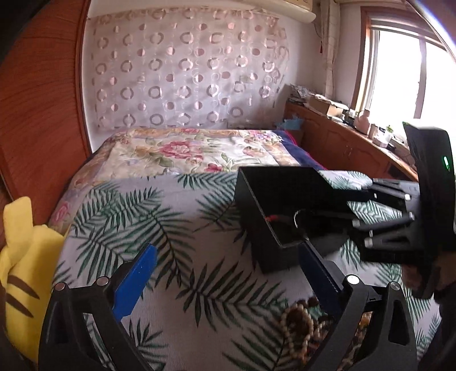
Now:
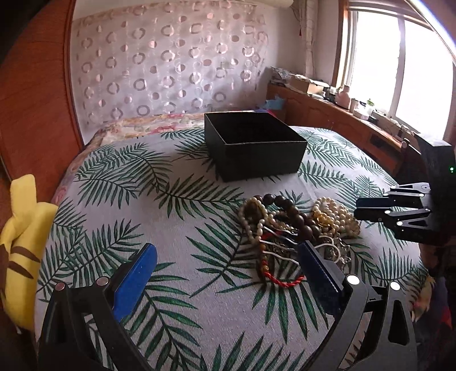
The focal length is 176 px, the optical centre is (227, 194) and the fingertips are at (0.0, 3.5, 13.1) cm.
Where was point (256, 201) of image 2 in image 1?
[302, 310]
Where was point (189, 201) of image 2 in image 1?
[222, 305]
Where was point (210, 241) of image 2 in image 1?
[249, 357]
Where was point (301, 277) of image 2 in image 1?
out of view
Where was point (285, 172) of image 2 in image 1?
[328, 252]
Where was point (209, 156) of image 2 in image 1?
[242, 227]
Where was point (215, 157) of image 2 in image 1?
[250, 230]
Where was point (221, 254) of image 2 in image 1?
[260, 369]
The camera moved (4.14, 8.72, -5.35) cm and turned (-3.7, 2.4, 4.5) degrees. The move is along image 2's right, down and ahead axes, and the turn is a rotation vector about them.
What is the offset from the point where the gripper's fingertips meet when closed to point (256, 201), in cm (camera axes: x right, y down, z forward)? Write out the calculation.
Same point in image 1: (302, 310)
Lens distortion: too large to triangulate
Depth ≈ 19.0 cm
Right of the camera = (x - centre x) * depth / focal length = (256 - 227) * 19.0 / 176 = 3.1 cm
Down from the camera = (y - centre y) * depth / focal length = (201 - 194) * 19.0 / 176 = 0.8 cm
Offset = (right, down, depth) - fingertips = (3.1, 0.8, 19.0) - (0.0, 3.5, 13.1) = (3.1, -2.7, 5.9) cm
Between the fingers? no
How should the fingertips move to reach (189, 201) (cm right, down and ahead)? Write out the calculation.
Same point in image 1: (222, 305)
Lens distortion: too large to triangulate
Depth ≈ 20.3 cm
Right of the camera = (x - centre x) * depth / focal length = (189 - 227) * 20.3 / 176 = -4.4 cm
Down from the camera = (y - centre y) * depth / focal length = (201 - 194) * 20.3 / 176 = 0.8 cm
Offset = (right, down, depth) - fingertips = (-4.4, 0.8, 20.3) - (0.0, 3.5, 13.1) = (-4.4, -2.7, 7.2) cm
Between the fingers? no
